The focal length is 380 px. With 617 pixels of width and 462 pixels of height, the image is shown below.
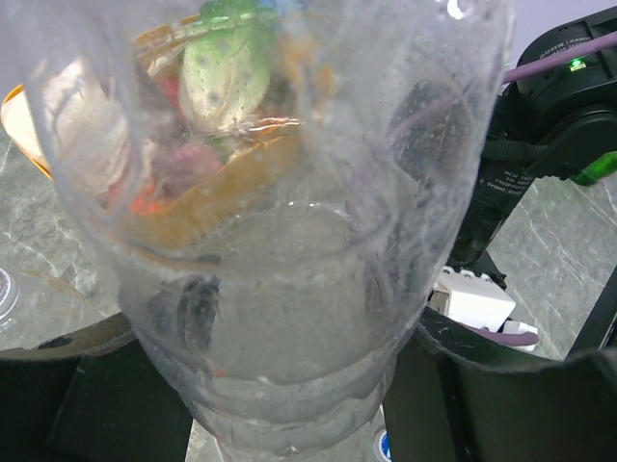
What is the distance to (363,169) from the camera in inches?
10.71

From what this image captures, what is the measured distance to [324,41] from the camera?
286mm

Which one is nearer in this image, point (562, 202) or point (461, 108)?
point (461, 108)

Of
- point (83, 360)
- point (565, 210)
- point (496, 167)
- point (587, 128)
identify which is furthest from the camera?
point (565, 210)

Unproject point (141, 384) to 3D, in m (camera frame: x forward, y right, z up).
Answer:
(0.089, -0.039, -0.036)

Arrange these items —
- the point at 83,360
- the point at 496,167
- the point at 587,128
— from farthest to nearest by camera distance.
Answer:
1. the point at 496,167
2. the point at 587,128
3. the point at 83,360

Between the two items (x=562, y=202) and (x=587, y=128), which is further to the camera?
(x=562, y=202)

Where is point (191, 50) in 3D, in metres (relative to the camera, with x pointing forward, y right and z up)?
(0.284, -0.088, 0.139)

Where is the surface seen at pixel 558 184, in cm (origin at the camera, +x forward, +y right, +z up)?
(58.3, 39.2, 7.7)

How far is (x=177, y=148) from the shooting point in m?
0.268

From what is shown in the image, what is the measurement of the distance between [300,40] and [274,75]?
0.111 feet

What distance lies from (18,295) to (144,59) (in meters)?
0.188

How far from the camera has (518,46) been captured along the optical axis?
0.685m

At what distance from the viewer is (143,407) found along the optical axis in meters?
0.089

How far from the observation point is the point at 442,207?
29.4 cm

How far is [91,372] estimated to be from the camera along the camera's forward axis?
6.8cm

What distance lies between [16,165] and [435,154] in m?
0.477

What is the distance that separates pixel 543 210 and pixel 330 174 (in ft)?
1.419

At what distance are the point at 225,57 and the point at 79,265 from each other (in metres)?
0.271

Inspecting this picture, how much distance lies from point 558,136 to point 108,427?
267mm

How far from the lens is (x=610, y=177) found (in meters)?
0.611

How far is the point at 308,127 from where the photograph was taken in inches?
10.76
